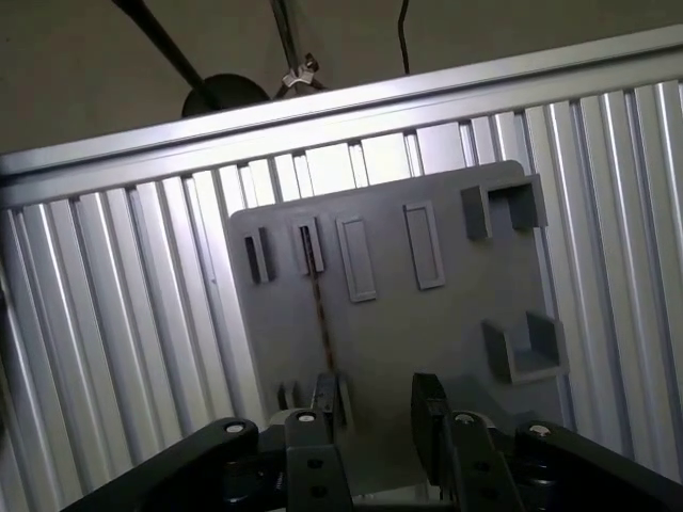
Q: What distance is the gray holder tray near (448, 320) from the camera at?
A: ~29 centimeters.
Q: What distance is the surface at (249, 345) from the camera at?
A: ~30 centimeters.
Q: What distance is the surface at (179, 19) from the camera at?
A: ~104 centimeters.
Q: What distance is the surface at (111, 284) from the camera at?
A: ~30 centimeters.
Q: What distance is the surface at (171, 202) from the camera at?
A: ~29 centimeters.
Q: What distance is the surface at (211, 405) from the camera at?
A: ~30 centimeters.
